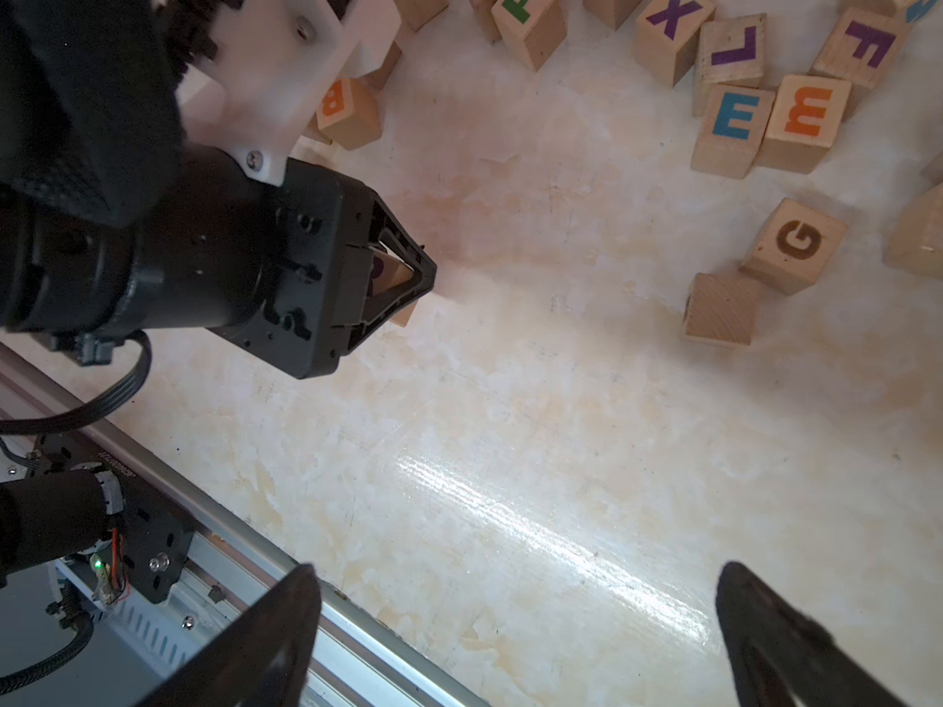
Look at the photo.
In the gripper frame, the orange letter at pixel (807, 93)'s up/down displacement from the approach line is 11 cm up.
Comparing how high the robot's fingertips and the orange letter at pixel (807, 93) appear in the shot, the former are lower.
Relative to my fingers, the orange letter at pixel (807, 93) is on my right.
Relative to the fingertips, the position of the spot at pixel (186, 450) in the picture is higher.
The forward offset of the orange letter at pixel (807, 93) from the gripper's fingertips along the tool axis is 16 cm.
